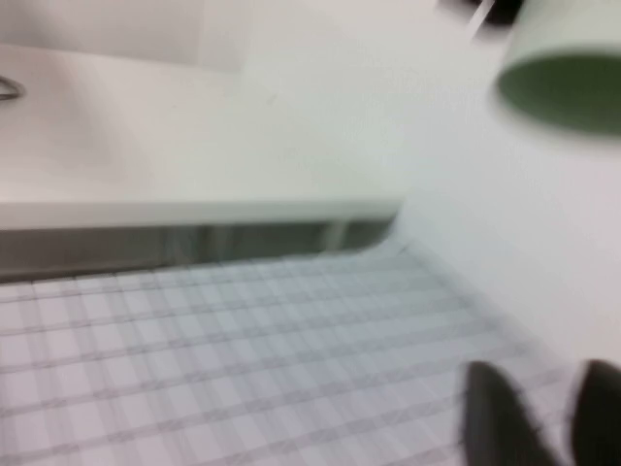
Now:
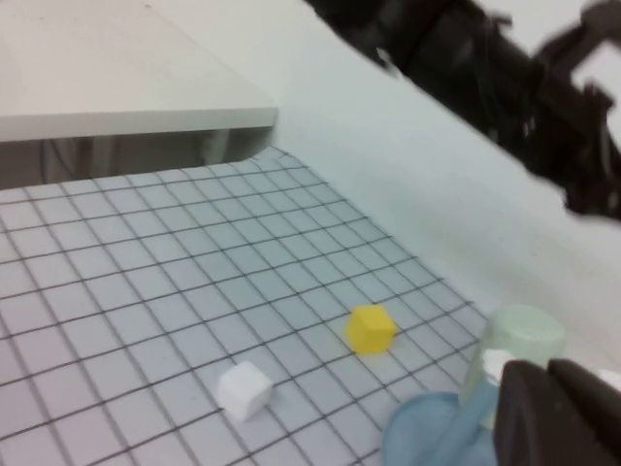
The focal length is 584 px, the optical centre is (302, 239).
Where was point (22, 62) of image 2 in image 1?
[159, 151]
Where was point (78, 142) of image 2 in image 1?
[205, 228]
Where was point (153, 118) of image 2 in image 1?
[279, 207]
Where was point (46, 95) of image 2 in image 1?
[178, 183]
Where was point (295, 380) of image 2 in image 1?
out of view
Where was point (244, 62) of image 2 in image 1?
[371, 150]
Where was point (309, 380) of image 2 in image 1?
out of view
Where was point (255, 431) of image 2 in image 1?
out of view
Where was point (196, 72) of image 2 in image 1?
[322, 159]
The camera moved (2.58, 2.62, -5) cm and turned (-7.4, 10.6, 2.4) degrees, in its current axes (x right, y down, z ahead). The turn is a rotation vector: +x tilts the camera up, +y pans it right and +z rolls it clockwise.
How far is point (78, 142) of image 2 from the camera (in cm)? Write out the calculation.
Match in image 1: (205, 228)
Lens distortion: small
Corrected for the turn = (205, 228) rotated by (7.4, -10.6, -2.4) degrees = (85, 156)
Disparity in y = 156 - 142 = 14 px
Pixels from centre = 156 - 239 = -83 px
Depth = (focal length * move down - pixels from centre * move ahead) / disparity = (584 * 2.62 - (-83) * (-5)) / 14 = (1530.08 - 415) / 14 = 1115.08 / 14 = 79.6 cm
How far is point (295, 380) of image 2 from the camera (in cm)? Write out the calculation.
Match in image 1: out of view, so can't triangulate
Estimated depth: about 54.2 cm
